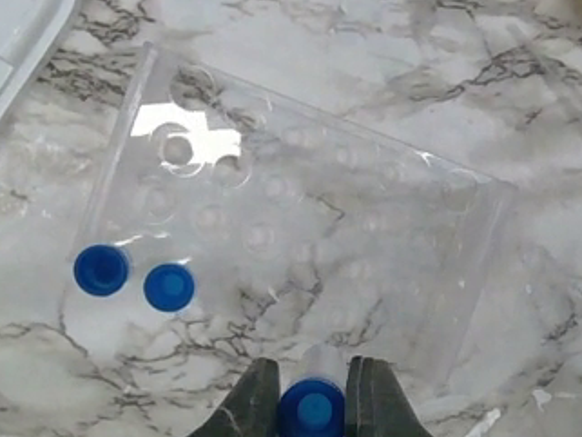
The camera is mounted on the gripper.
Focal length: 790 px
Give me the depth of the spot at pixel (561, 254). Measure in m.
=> 0.302
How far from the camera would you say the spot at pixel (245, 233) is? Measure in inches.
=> 11.6
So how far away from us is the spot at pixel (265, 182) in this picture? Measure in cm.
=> 29.4
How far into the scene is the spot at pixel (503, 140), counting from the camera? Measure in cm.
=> 30.0
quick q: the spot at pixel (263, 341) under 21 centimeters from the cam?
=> No.
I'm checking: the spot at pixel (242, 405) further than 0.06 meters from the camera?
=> Yes.
